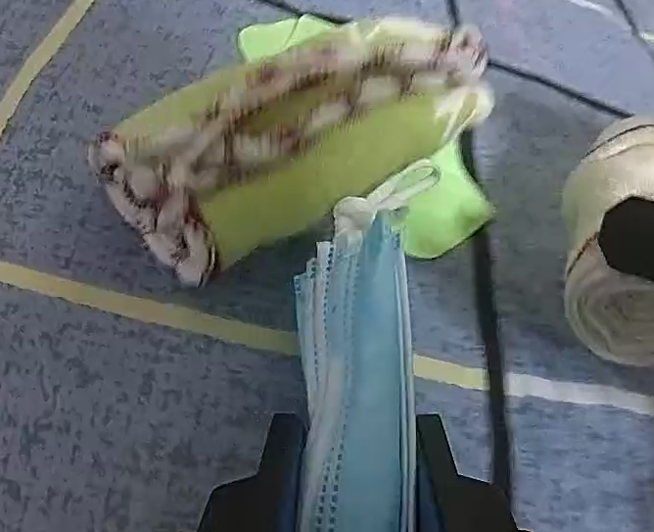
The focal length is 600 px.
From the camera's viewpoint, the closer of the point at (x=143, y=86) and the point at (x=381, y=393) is the point at (x=381, y=393).
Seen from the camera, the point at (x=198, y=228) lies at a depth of 5.2 in.
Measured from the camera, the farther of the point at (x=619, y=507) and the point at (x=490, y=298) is the point at (x=490, y=298).
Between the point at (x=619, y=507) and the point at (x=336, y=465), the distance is 4.0 in.
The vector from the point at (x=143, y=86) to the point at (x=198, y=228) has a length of 3.5 in.
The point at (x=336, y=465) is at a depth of 4.0 in.
